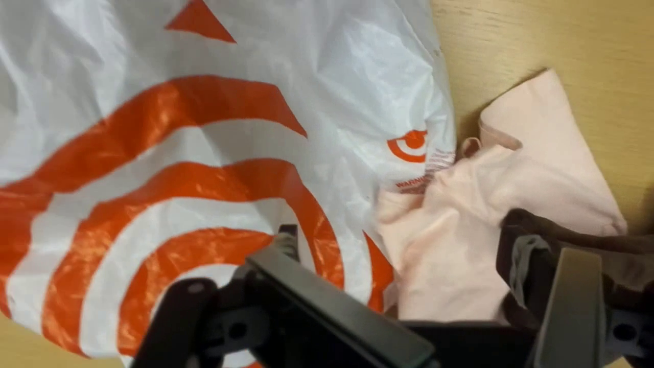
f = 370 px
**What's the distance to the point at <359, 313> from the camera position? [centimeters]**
It's roughly 8.8 centimeters from the lens.

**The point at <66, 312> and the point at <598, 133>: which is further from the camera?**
That's the point at <598, 133>.

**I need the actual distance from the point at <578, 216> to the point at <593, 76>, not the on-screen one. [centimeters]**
Somewhere around 12.2 centimeters.

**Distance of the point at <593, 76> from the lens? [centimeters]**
About 31.2 centimeters.

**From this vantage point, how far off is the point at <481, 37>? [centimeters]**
30.8 centimeters or so.

